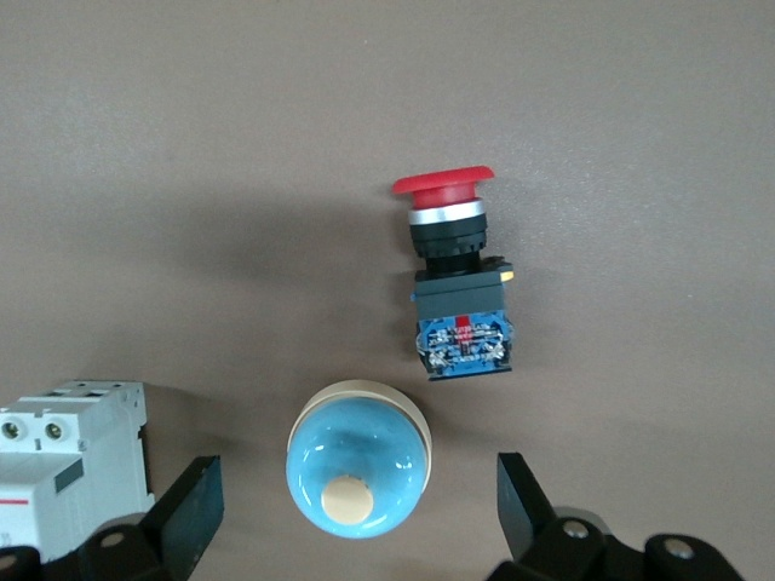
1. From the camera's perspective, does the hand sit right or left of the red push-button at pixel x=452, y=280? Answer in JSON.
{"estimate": "left"}
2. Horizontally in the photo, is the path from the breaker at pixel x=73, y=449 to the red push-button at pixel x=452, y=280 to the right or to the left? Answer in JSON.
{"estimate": "right"}
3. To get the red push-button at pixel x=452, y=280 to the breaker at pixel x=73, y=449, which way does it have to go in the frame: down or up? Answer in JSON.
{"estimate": "down"}
